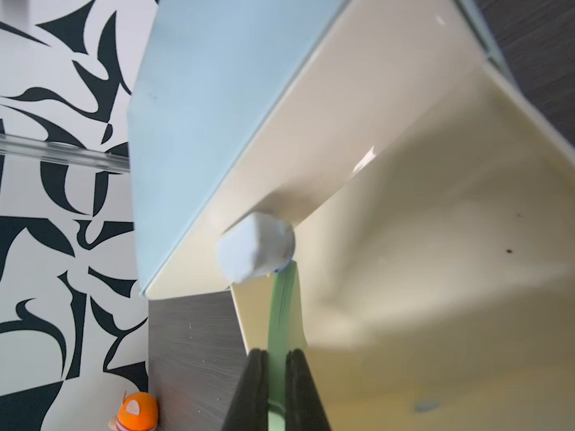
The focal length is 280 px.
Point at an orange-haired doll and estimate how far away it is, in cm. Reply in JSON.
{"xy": [133, 424], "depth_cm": 52.6}
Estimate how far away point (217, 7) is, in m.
0.10
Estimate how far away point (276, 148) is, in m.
0.08
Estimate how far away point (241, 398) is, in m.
0.07
